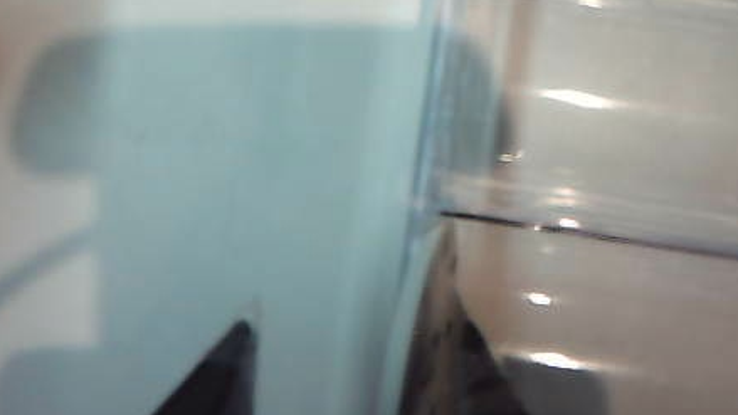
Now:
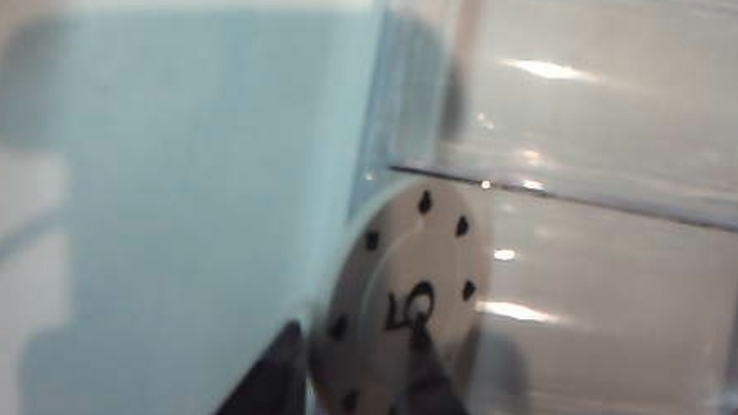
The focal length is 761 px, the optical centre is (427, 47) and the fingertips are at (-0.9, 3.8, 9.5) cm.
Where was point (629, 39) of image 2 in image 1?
[691, 64]
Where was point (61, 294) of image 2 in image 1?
[88, 320]
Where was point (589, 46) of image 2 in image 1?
[647, 73]
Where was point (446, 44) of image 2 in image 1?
[495, 77]
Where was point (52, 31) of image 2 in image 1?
[81, 50]
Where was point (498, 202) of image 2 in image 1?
[555, 245]
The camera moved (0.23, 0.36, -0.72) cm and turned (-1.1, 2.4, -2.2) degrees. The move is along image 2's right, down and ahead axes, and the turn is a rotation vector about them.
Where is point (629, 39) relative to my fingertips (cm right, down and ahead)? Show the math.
Match in image 1: (691, 64)
Lens distortion: small
Corrected for the turn = (691, 64) rotated by (1.1, -2.4, 2.2) degrees = (655, 59)
Parallax in x = 655 − 629 = 26 px
Pixels from centre = 655 − 427 = 228 px
Depth = (focal length × move right − pixels from centre × move ahead) / parallax = (761 × 0.23 − 228 × (-0.72)) / 26 = (175.03 − (-164.16)) / 26 = 339.19 / 26 = 13.0 cm
Right of the camera = (x − centre x) × depth / focal length = (629 − 427) × 13.0 / 761 = 3.5 cm
Down from the camera = (y − centre y) × depth / focal length = (39 − 47) × 13.0 / 761 = -0.1 cm
From the fingertips = (right, down, depth) − fingertips = (3.5, -0.1, 13.0) − (-0.9, 3.8, 9.5) = (4.4, -3.9, 3.5) cm
Is that point where the fingertips would close? no
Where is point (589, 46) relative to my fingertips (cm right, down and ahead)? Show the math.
Match in image 1: (647, 73)
Lens distortion: small
Corrected for the turn = (647, 73) rotated by (1.1, -2.4, 2.2) degrees = (612, 66)
Parallax in x = 612 − 589 = 23 px
Pixels from centre = 612 − 427 = 185 px
Depth = (focal length × move right − pixels from centre × move ahead) / parallax = (761 × 0.23 − 185 × (-0.72)) / 23 = (175.03 − (-133.2)) / 23 = 308.23 / 23 = 13.4 cm
Right of the camera = (x − centre x) × depth / focal length = (589 − 427) × 13.4 / 761 = 2.9 cm
Down from the camera = (y − centre y) × depth / focal length = (46 − 47) × 13.4 / 761 = 0.0 cm
From the fingertips = (right, down, depth) − fingertips = (2.9, 0.0, 13.4) − (-0.9, 3.8, 9.5) = (3.8, -3.8, 3.9) cm
Is that point where the fingertips would close? no
